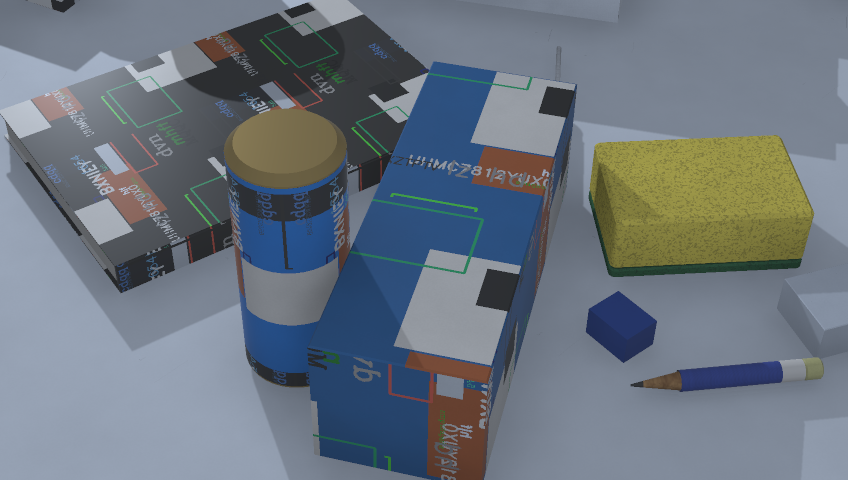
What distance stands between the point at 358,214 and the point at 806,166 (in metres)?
0.26

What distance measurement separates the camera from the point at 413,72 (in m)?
0.82

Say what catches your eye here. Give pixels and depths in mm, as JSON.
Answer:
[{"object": "box", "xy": [443, 277], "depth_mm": 614}, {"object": "book", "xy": [179, 117], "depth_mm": 788}]

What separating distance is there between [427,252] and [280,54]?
10.13 inches

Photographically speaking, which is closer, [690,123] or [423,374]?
[423,374]

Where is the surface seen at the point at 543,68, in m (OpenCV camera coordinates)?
(0.075, -0.108, 0.861)

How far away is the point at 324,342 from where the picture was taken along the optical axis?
58.4 centimetres

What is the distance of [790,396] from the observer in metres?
0.66

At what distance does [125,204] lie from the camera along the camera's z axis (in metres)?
0.73

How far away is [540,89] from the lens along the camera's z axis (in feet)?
2.36

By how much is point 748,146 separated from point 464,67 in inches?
6.29

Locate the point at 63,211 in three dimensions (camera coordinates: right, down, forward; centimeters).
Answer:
(-19.8, -1.6, 75.4)

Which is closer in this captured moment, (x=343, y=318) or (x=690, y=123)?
(x=343, y=318)

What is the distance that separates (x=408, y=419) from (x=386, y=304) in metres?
0.05

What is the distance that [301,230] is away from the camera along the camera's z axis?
59.0 cm

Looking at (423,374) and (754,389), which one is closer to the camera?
(423,374)

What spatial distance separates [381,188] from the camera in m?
0.66

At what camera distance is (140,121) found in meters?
0.79
